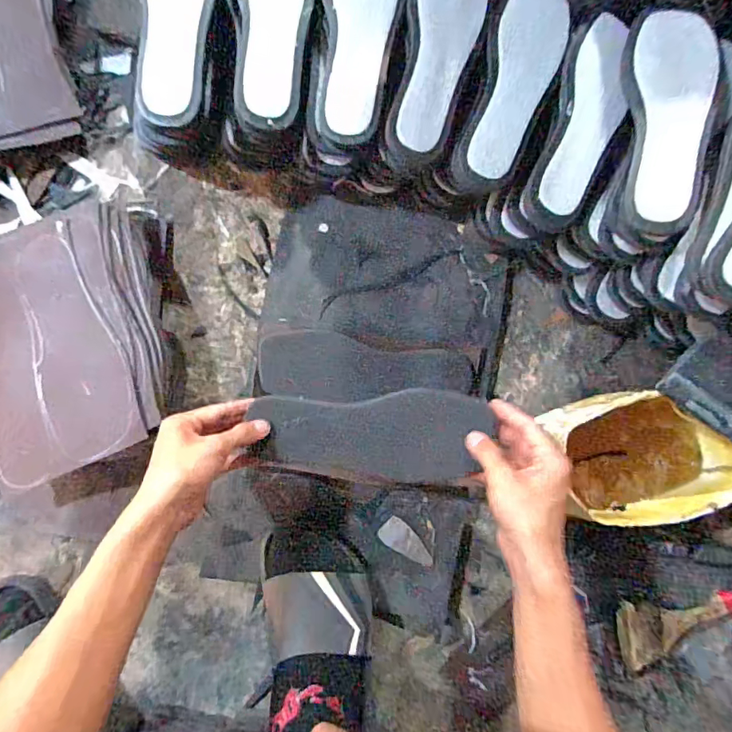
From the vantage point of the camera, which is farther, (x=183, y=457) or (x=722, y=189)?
(x=722, y=189)

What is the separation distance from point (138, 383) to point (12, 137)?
14.77 inches

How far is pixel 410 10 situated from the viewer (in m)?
0.47

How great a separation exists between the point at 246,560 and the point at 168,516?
0.612 feet

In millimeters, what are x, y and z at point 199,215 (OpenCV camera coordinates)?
(-208, -188, 569)

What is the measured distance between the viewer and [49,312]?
481mm

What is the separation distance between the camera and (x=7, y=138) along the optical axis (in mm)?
557

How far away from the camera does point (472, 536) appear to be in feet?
1.84

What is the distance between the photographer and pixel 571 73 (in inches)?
19.27

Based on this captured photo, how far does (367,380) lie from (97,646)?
0.36m

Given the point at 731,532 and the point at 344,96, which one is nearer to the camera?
the point at 344,96

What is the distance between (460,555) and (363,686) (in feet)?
0.57

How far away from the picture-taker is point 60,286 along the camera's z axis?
1.582 ft

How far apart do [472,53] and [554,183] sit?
0.16m

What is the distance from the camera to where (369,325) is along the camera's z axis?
1.896ft

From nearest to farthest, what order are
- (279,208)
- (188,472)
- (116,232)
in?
1. (188,472)
2. (116,232)
3. (279,208)

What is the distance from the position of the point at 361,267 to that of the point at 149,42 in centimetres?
31.2

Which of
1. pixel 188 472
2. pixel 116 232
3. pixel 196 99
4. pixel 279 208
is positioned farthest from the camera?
pixel 279 208

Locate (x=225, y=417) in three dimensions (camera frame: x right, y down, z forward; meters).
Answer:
(-0.138, 0.051, 0.453)

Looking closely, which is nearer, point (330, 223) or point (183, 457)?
point (183, 457)

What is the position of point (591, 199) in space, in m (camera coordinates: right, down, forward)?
(0.249, -0.185, 0.521)

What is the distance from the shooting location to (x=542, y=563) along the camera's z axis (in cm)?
37.4

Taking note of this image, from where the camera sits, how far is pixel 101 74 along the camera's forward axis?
58.2 cm
